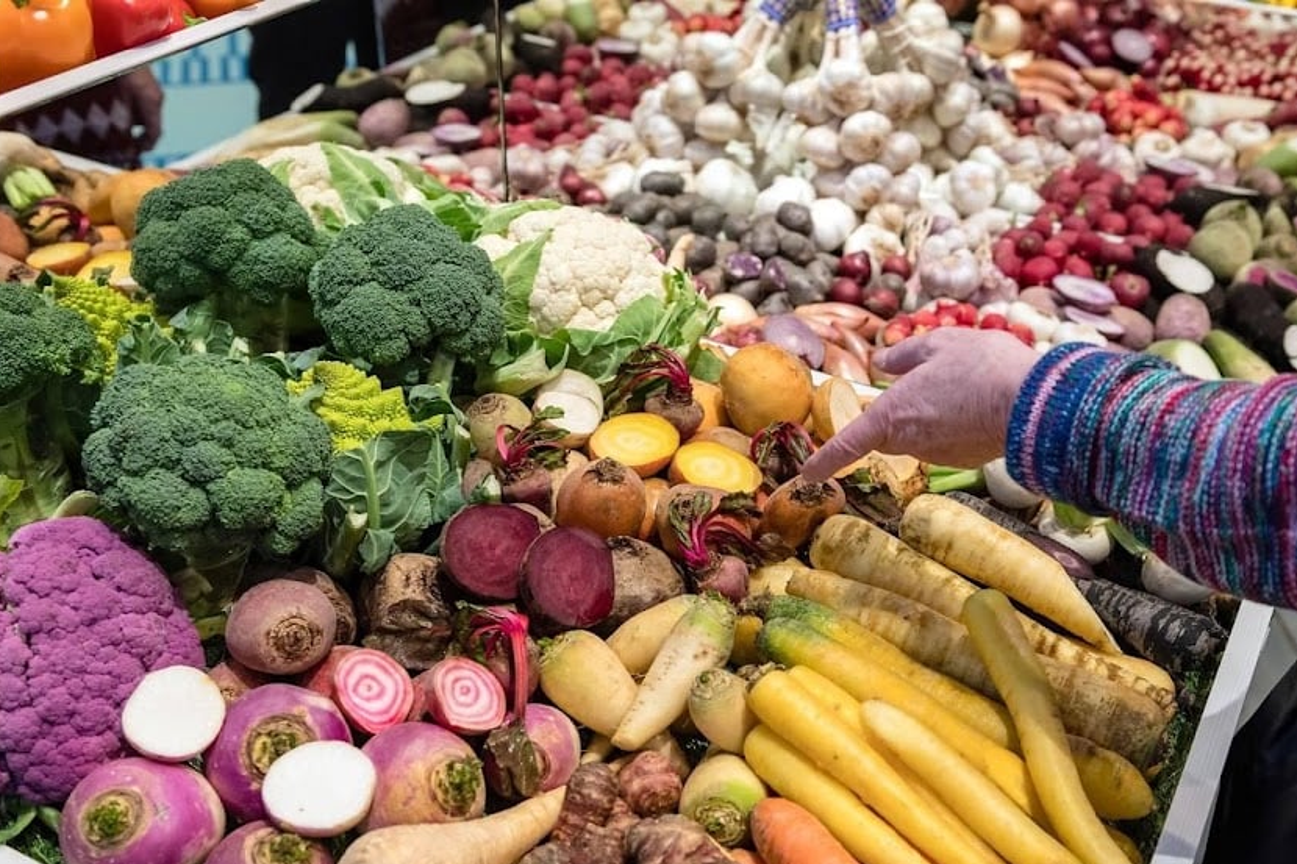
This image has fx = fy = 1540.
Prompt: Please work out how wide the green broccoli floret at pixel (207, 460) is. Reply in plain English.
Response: Edge to edge, the green broccoli floret at pixel (207, 460) spans 11.7cm.

